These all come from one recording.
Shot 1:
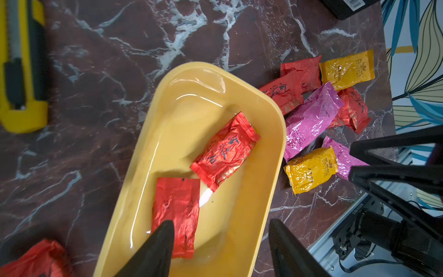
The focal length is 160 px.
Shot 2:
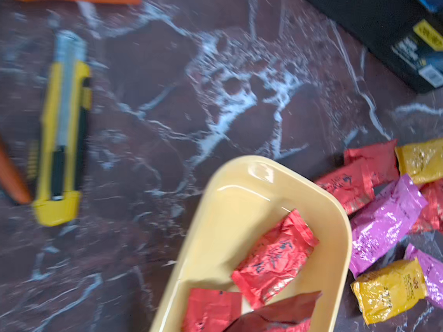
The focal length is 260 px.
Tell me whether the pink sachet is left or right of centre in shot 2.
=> Right
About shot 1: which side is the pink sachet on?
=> Right
